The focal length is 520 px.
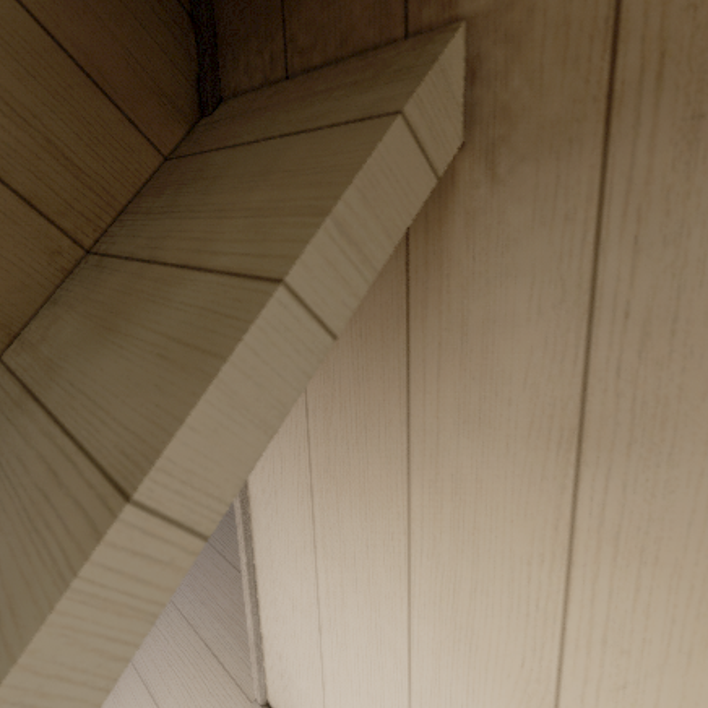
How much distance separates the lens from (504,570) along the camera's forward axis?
713 mm

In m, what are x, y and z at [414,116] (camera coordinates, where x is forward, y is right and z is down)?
(0.54, 0.06, -0.25)

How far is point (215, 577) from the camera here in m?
1.72

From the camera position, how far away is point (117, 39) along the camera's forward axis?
2.61 feet

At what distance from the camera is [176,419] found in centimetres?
42

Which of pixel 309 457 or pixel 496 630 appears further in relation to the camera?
pixel 309 457

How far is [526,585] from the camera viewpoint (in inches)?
27.3

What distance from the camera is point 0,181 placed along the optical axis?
72cm

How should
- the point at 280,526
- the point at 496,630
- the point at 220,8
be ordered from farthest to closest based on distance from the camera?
the point at 280,526 → the point at 220,8 → the point at 496,630

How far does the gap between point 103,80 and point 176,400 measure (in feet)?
2.15

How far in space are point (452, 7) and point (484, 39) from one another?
0.19 feet

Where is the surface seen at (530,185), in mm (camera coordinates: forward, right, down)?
(563, 182, -178)

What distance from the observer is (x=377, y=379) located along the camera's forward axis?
2.62 feet

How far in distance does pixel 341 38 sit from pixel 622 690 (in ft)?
2.84

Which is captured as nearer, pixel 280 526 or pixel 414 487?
pixel 414 487

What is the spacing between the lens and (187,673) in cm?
157

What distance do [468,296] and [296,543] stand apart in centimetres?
69

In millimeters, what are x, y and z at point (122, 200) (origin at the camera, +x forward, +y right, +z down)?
(853, -403, -267)

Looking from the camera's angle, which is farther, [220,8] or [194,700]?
[194,700]

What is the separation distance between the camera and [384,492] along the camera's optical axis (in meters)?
0.85

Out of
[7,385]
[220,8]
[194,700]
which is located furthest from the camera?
[194,700]

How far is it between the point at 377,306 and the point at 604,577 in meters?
0.42

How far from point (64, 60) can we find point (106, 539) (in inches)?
29.4
